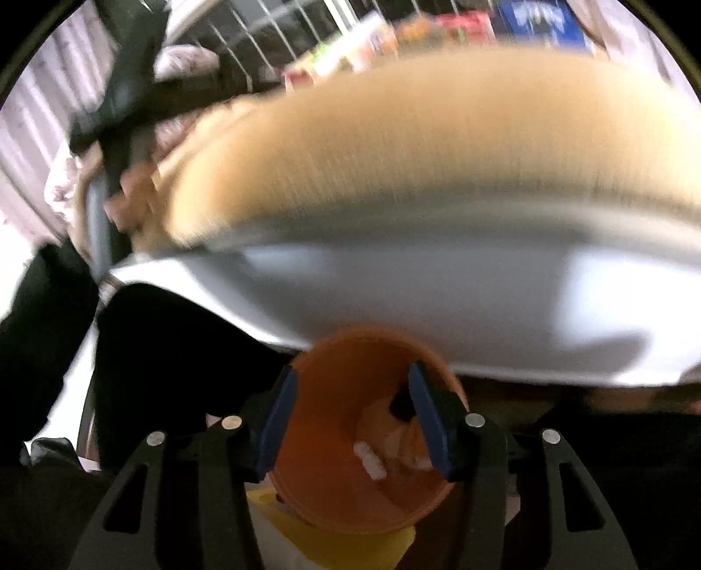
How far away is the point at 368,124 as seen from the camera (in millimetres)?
105

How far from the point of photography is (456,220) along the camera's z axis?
0.12 metres

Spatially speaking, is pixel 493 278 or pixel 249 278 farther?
pixel 249 278

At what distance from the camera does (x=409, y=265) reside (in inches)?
8.64

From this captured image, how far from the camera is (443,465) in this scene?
0.225 ft

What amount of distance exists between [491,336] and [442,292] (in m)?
0.11

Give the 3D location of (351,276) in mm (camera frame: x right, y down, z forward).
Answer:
(-2, -26, 264)

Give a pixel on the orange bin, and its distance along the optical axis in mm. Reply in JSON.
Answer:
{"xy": [333, 482], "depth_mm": 355}

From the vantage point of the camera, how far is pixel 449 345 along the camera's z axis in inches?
13.85

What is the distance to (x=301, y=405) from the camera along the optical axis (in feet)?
1.20

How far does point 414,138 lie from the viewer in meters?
0.10

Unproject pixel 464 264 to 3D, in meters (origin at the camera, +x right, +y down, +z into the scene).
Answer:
(0.087, -0.030, 0.197)

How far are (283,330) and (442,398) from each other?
1.468 feet

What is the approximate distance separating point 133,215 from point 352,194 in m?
0.18

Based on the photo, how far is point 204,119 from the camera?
46.7 centimetres

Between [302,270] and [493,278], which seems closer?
[493,278]

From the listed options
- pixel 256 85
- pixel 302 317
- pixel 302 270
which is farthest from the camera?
pixel 302 317

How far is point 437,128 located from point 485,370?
382mm
